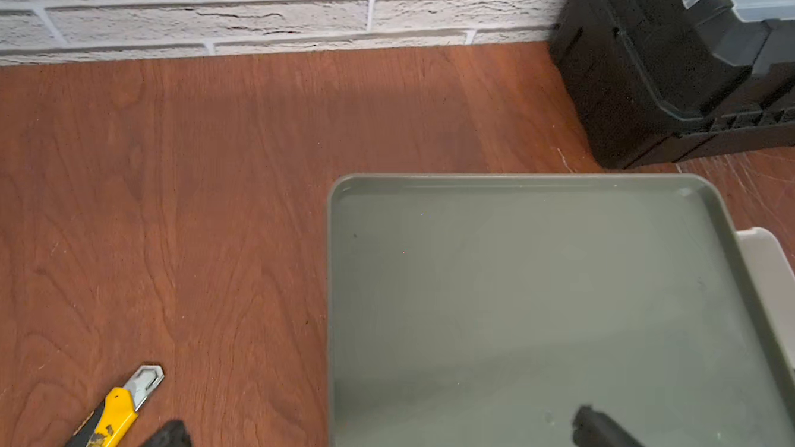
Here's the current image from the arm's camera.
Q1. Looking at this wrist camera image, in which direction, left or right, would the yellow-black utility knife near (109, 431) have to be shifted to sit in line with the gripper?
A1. Right.

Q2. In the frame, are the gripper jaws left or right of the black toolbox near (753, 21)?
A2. Left.

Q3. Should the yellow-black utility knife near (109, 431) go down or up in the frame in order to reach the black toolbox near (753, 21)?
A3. Up.

